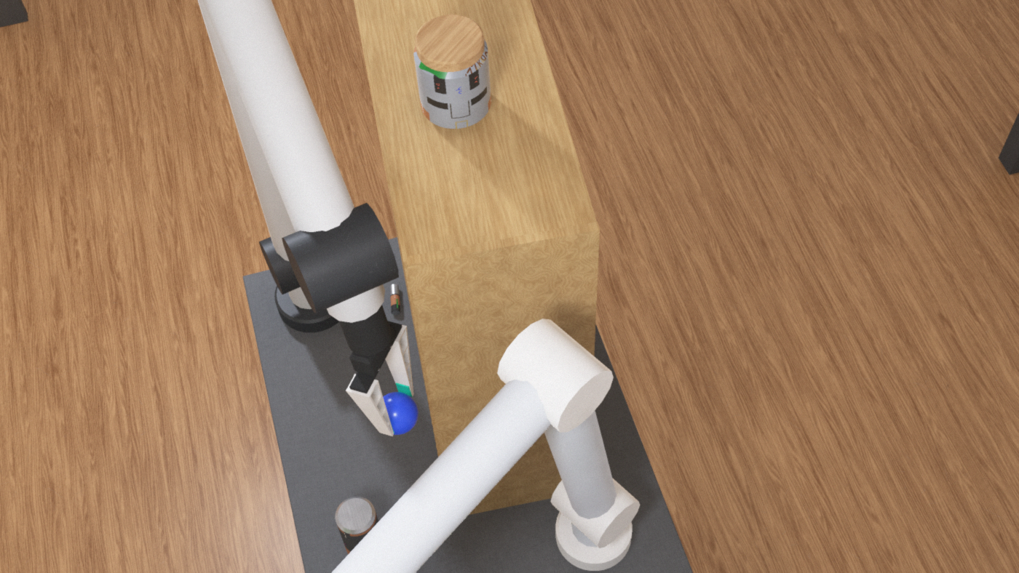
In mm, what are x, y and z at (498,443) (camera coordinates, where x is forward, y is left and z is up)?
(1254, 10, -156)

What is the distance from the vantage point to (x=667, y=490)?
9.048ft

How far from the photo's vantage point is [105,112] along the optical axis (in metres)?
3.42

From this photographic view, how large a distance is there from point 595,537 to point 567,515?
5.0 centimetres

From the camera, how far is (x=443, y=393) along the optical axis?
149.7 centimetres

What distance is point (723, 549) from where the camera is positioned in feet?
8.79

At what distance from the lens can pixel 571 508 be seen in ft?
5.43

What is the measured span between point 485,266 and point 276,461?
1.66 metres

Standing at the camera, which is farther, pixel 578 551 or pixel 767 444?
pixel 767 444

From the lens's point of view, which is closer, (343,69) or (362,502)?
(362,502)

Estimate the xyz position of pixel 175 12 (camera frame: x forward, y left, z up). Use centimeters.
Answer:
(362.7, 95.7, 78.4)

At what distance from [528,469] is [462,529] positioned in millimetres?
150

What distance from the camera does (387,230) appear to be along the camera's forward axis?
3.17m

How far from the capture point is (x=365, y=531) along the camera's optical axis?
1654 mm

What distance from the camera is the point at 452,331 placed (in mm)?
1390

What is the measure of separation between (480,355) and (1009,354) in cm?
189.0

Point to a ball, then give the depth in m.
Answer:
[401,411], 1.554 m

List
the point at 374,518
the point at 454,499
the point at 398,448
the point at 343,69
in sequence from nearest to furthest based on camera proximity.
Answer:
the point at 454,499 < the point at 374,518 < the point at 398,448 < the point at 343,69
